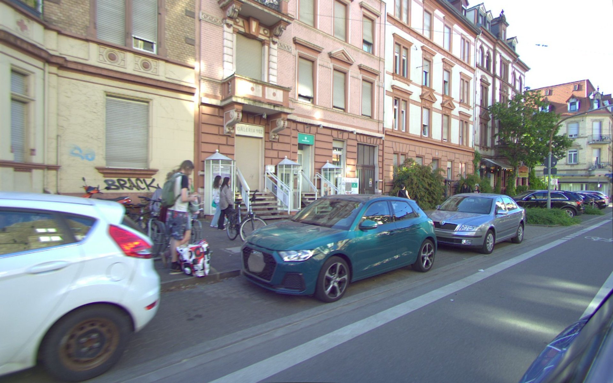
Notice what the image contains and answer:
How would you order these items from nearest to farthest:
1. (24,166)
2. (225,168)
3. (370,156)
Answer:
(24,166) < (225,168) < (370,156)

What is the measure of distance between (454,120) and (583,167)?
3459 cm

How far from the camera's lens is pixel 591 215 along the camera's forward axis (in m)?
19.4

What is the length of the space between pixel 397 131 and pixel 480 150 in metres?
13.2

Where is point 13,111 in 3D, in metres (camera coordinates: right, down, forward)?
(-7.45, -1.89, 8.19)

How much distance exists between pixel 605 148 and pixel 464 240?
54.9m

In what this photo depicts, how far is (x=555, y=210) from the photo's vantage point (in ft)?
51.2

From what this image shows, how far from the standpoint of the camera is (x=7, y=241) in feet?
8.66

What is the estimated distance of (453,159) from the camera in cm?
2645

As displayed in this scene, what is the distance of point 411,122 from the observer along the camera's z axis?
21915mm

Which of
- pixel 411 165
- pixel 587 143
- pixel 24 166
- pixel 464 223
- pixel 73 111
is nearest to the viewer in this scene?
pixel 464 223

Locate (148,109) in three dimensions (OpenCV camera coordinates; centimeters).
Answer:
(-530, -260, 1096)

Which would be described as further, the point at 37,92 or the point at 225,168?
the point at 225,168

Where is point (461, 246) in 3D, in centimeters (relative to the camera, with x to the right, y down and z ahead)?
(423, 150, 842)

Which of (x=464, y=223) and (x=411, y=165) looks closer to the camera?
(x=464, y=223)

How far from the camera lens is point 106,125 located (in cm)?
1024

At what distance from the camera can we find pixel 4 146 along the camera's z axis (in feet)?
25.3

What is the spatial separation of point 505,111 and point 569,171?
28596mm

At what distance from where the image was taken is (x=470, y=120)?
28.2 metres

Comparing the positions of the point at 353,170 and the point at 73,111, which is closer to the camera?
the point at 73,111

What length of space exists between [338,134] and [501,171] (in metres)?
25.0

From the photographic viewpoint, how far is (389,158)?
20.2 m

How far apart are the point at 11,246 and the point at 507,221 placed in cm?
984
